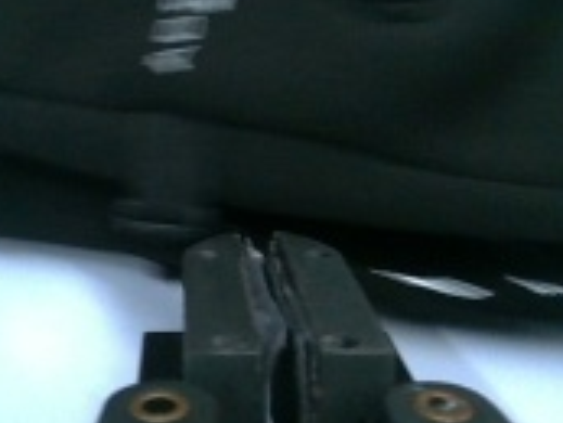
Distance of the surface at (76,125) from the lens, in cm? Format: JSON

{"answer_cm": 11.5}

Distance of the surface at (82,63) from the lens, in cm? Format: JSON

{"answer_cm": 12.1}

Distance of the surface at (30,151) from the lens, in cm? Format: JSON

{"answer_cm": 11.7}

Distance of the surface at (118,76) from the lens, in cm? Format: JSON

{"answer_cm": 11.8}

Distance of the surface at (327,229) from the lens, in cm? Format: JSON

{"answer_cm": 12.0}

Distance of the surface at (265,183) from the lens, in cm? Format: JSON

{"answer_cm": 11.5}

